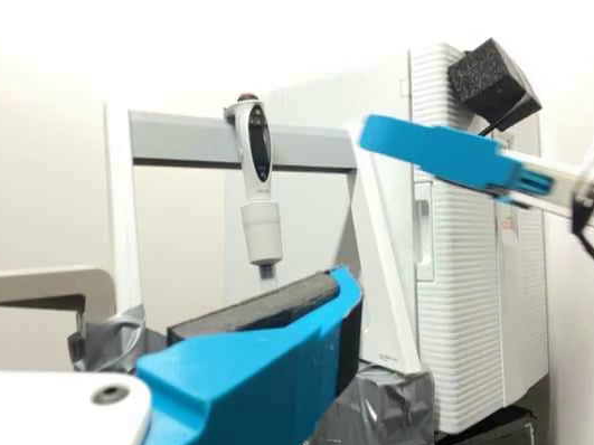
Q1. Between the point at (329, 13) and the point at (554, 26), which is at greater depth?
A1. The point at (329, 13).

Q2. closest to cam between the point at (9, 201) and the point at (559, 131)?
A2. The point at (559, 131).

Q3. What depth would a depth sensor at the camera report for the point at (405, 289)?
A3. About 0.557 m.

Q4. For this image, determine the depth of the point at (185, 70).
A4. About 1.130 m.

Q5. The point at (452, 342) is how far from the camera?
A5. About 0.540 m.

